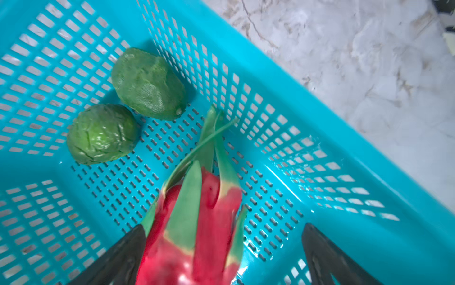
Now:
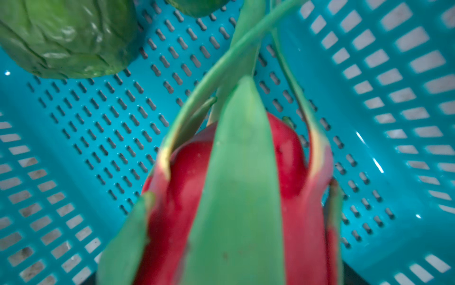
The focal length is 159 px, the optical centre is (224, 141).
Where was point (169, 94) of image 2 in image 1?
[157, 160]
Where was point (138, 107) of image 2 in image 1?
[140, 171]
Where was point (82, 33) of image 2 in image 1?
[112, 144]
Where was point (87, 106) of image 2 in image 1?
[108, 175]
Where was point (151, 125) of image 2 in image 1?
[148, 180]
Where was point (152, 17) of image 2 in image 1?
[145, 119]
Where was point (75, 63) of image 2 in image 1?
[107, 156]
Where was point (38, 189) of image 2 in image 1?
[80, 233]
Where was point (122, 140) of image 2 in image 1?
[130, 193]
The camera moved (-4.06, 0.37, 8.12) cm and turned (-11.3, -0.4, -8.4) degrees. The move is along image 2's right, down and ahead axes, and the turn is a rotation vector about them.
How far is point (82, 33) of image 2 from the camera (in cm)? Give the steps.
Same point in image 1: (112, 144)
Lens distortion: small, but non-square pixels can throw off triangulation
Estimated depth ≈ 7.7 cm
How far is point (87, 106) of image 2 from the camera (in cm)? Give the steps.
Same point in image 1: (108, 175)
Lens distortion: small
With the camera's turn undone = (108, 175) rotated by (11.3, 0.4, 8.4) degrees = (110, 126)
Shift in x = 110 - 87 = 23 px
Pixels from centre = 110 - 224 = -114 px
Depth = (focal length × move right - pixels from centre × move ahead) / shift = (159 × (-4.06) - (-114) × 8.12) / 23 = (-645.54 - (-925.68)) / 23 = 280.14 / 23 = 12.2 cm
